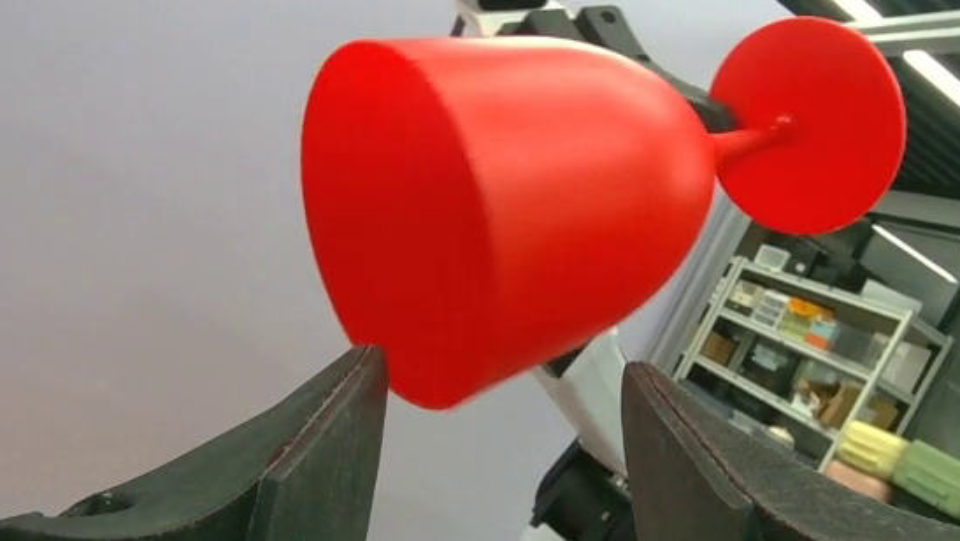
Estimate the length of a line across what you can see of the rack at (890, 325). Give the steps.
Real span ≈ 92.7 cm
Edge pixels: (775, 422), (847, 291)
Apparent span = √((847 − 775)² + (422 − 291)²) = 149 px
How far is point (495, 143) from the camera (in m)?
0.15
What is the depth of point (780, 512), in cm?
7.4
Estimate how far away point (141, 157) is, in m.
0.71
